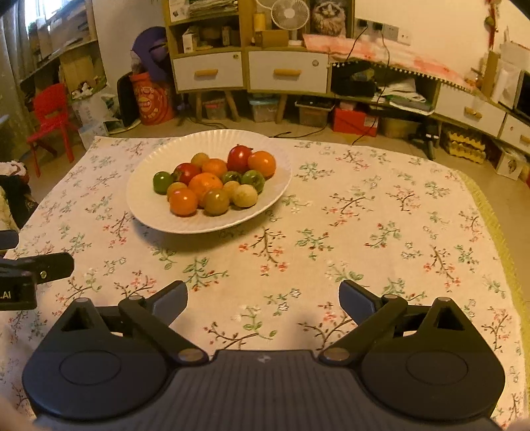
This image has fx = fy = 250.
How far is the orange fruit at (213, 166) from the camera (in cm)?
32.7
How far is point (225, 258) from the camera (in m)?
0.250
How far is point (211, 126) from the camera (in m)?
1.212
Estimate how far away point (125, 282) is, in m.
0.238
